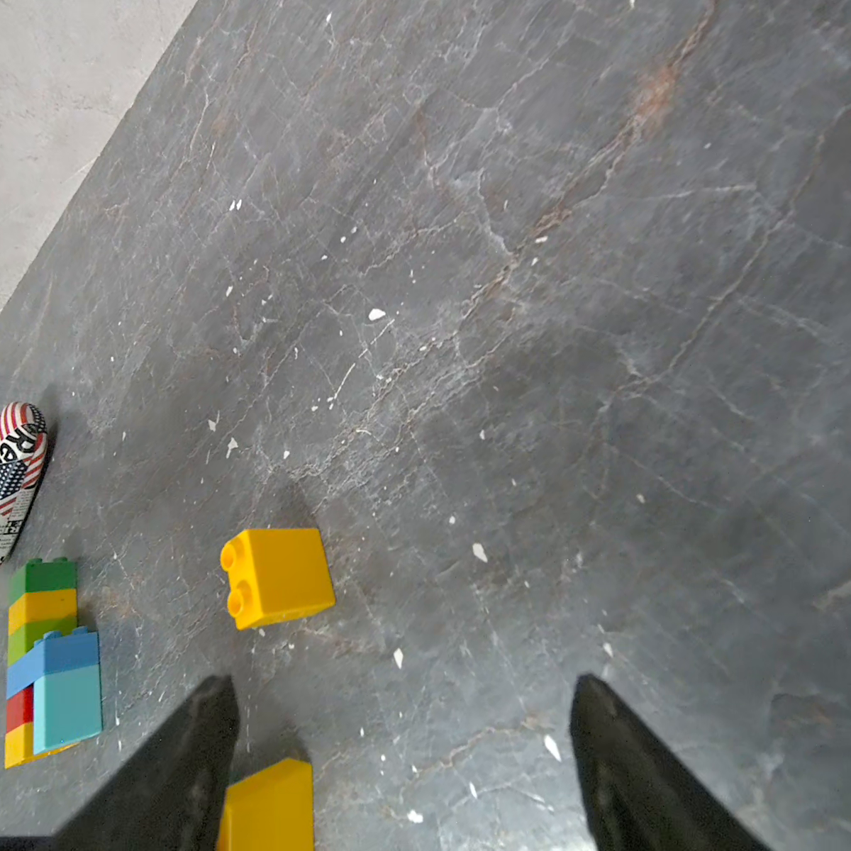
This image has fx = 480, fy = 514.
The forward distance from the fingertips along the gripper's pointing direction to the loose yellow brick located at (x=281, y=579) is 0.078 metres.
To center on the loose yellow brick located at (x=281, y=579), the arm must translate left.
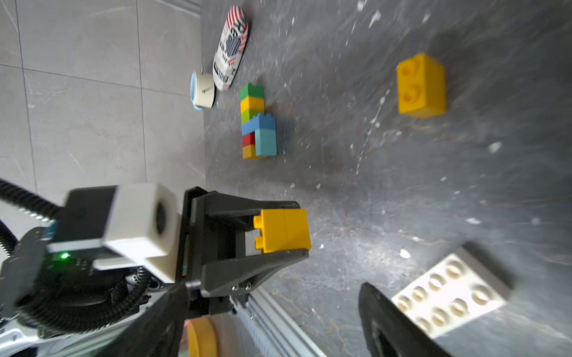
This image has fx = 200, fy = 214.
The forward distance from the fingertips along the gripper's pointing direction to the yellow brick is 0.065 metres.
